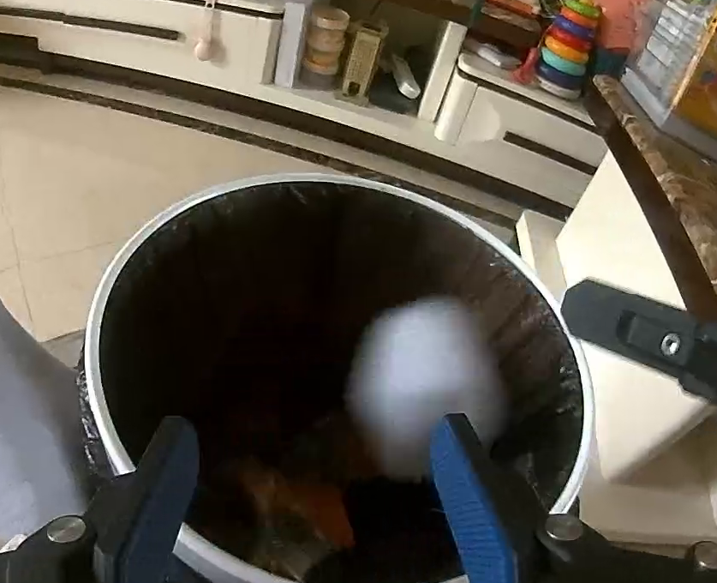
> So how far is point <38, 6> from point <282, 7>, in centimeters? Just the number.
63.6
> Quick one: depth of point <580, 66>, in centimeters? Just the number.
100.1
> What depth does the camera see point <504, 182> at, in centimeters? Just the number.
117.4
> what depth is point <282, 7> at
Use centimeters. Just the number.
100.8
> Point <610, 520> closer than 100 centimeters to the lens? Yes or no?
Yes.
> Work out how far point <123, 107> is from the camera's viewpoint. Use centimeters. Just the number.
112.3
